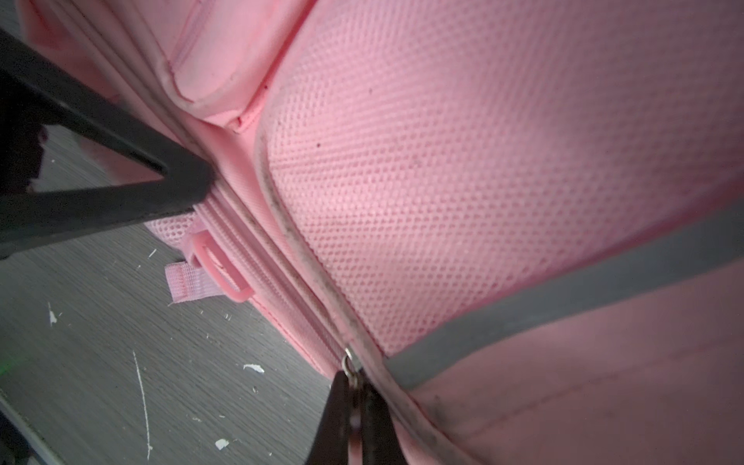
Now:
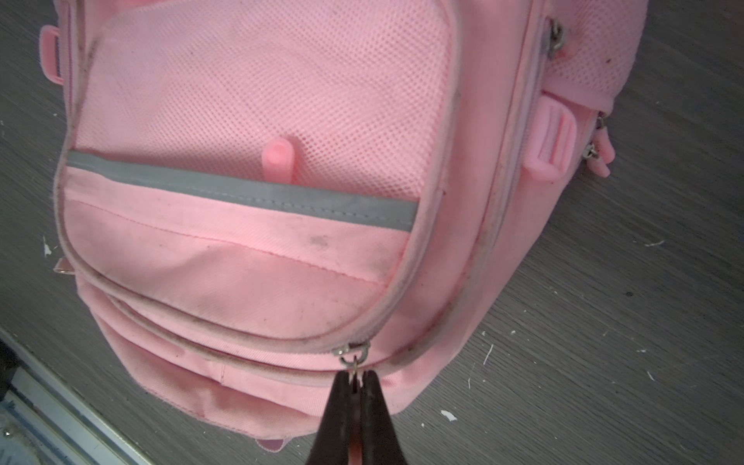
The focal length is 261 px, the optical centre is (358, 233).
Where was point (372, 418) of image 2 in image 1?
on the gripper
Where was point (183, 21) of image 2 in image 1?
out of view
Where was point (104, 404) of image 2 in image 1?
out of view
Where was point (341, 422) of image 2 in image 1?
on the gripper
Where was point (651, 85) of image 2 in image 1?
out of view
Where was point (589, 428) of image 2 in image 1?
out of view
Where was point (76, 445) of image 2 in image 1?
out of view
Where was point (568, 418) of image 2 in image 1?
out of view
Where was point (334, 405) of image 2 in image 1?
on the gripper
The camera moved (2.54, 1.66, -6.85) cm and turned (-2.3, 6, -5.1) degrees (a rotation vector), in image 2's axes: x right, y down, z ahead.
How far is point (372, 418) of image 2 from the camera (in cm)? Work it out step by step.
In image 1: it moves with the camera, so can't triangulate
Estimated depth ≈ 6.8 cm
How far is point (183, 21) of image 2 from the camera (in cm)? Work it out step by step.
In image 1: out of view, so can't triangulate
Estimated depth ≈ 11.2 cm
